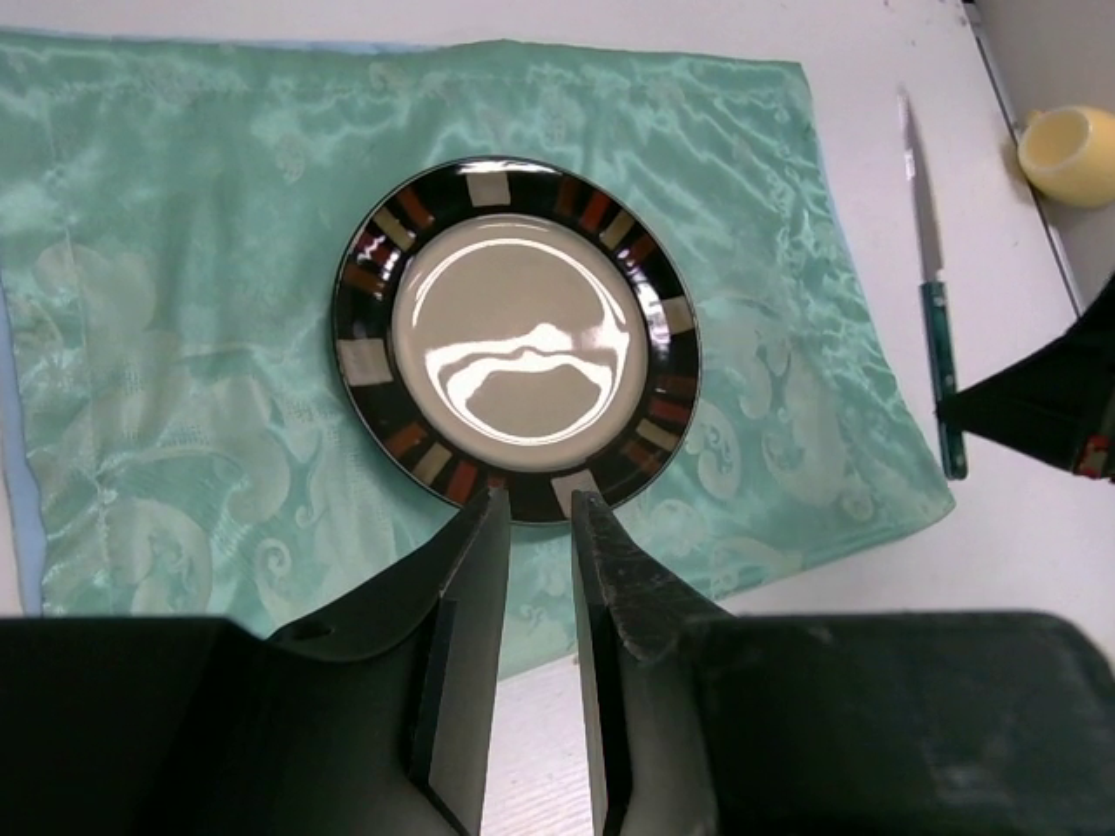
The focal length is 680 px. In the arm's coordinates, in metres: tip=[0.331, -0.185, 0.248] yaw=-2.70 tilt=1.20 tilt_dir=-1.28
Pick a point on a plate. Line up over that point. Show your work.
Plate: at (516, 343)
Spot straight below the gripper: (396, 572)
Error right in the image ≈ 0.061 m
Error up in the image ≈ 0.134 m
Image right, in the arm's axes = (cos(yaw), sin(yaw)) = (cos(-2.70), sin(-2.70)) = (-0.904, -0.427)
Image up, in the arm's axes = (-sin(yaw), cos(yaw)) = (0.427, -0.904)
Move = error right × image right + error up × image up = 0.061 × (-0.904, -0.427) + 0.134 × (0.427, -0.904) = (0.002, -0.147) m
Target = tip + move = (0.331, -0.185) + (0.002, -0.147) = (0.333, -0.332) m
Length of the move = √(0.002² + (-0.147)²) = 0.147 m
Lined up before the move (within 0.02 m)? 0.147 ≥ 0.02, so no
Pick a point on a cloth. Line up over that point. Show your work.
Cloth: at (187, 183)
Spot straight below the gripper: (396, 572)
Error right in the image ≈ -0.122 m
Error up in the image ≈ 0.199 m
Image right, in the arm's axes = (cos(yaw), sin(yaw)) = (cos(-2.70), sin(-2.70)) = (-0.904, -0.427)
Image up, in the arm's axes = (-sin(yaw), cos(yaw)) = (0.427, -0.904)
Move = error right × image right + error up × image up = -0.122 × (-0.904, -0.427) + 0.199 × (0.427, -0.904) = (0.195, -0.128) m
Target = tip + move = (0.331, -0.185) + (0.195, -0.128) = (0.526, -0.313) m
Length of the move = √(0.195² + (-0.128)²) = 0.233 m
Lined up before the move (within 0.02 m)? 0.233 ≥ 0.02, so no
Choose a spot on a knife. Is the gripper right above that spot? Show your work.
Knife: at (946, 431)
Spot straight below the gripper: (396, 572)
Error right in the image ≈ 0.282 m
Error up in the image ≈ 0.074 m
Image right, in the arm's axes = (cos(yaw), sin(yaw)) = (cos(-2.70), sin(-2.70)) = (-0.904, -0.427)
Image up, in the arm's axes = (-sin(yaw), cos(yaw)) = (0.427, -0.904)
Move = error right × image right + error up × image up = 0.282 × (-0.904, -0.427) + 0.074 × (0.427, -0.904) = (-0.223, -0.187) m
Target = tip + move = (0.331, -0.185) + (-0.223, -0.187) = (0.108, -0.372) m
Length of the move = √((-0.223)² + (-0.187)²) = 0.291 m
Lined up (within 0.02 m)? 0.291 ≥ 0.02, so no
